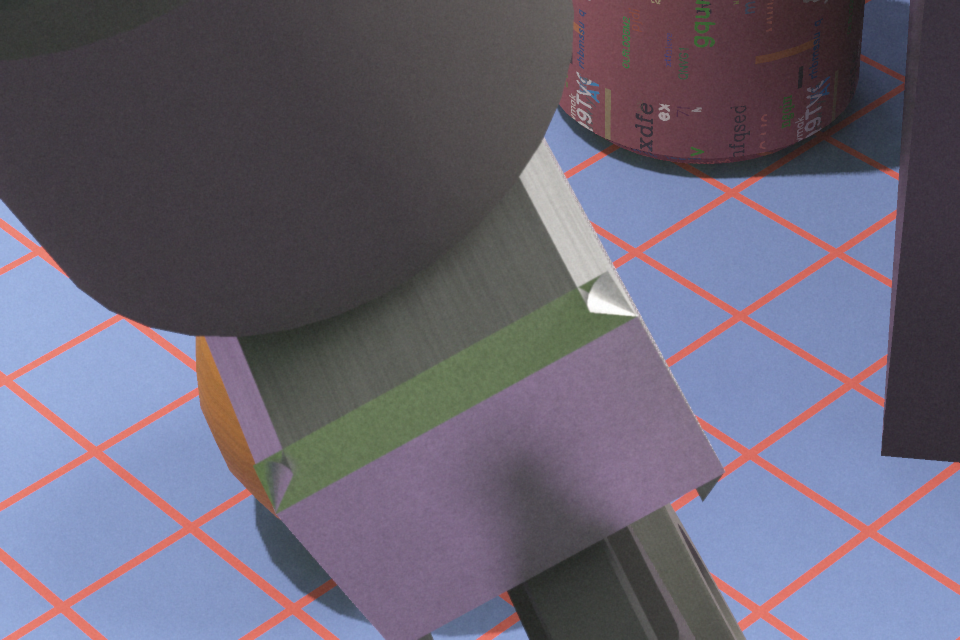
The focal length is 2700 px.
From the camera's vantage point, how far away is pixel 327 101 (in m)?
0.244

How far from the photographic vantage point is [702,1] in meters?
0.610

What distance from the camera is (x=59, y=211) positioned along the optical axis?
256 mm

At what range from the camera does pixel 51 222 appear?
260mm

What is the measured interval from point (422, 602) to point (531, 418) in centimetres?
2.9

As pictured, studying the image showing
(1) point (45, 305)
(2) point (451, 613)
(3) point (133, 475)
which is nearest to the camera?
(2) point (451, 613)

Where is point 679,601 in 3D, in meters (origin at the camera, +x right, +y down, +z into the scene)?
(0.028, 0.039, 0.376)

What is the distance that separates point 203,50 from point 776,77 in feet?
1.328

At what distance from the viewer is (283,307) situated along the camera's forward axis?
10.41 inches

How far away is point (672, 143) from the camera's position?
636 millimetres

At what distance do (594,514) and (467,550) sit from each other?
1.4 centimetres

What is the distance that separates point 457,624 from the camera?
52.9 centimetres

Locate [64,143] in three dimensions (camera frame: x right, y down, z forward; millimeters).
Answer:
(-37, -16, 243)

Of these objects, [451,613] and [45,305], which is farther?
[45,305]

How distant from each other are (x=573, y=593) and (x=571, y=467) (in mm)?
20

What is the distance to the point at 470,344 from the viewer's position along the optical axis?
26.3 cm

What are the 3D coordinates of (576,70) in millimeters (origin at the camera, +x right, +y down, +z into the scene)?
(23, -59, 641)

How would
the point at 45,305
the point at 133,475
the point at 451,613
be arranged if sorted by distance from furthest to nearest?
the point at 45,305
the point at 133,475
the point at 451,613

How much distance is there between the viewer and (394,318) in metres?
0.268

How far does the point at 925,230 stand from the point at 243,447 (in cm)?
13.9

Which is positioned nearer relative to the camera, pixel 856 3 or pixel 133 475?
pixel 133 475

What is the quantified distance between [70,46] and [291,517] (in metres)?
0.058
